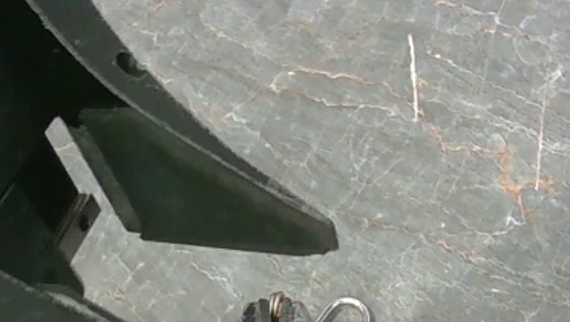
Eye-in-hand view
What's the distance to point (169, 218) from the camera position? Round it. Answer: The photo places point (169, 218) at a depth of 0.21 m.
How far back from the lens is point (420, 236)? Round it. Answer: The distance between the camera and point (420, 236) comes out to 0.40 m.
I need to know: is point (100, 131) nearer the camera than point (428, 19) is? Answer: Yes.
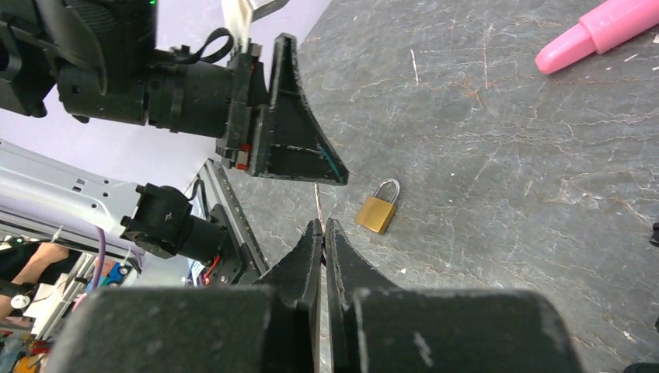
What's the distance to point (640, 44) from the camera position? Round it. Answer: The photo places point (640, 44) at a depth of 0.24 m.
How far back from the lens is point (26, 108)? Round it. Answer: The distance between the camera and point (26, 108) comes out to 0.22 m.
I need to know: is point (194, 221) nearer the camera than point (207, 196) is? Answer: Yes.
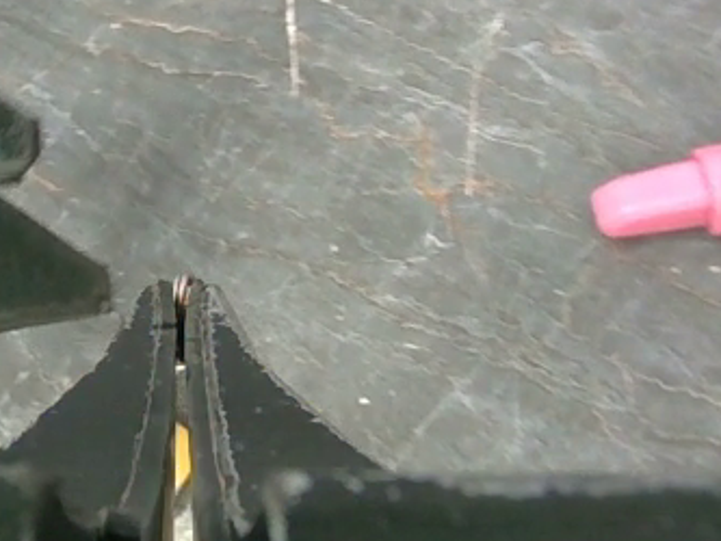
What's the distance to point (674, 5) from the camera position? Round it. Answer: The photo places point (674, 5) at a depth of 0.40 m.
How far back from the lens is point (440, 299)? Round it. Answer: The distance between the camera and point (440, 299) comes out to 0.37 m.
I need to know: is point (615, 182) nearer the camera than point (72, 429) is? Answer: No.
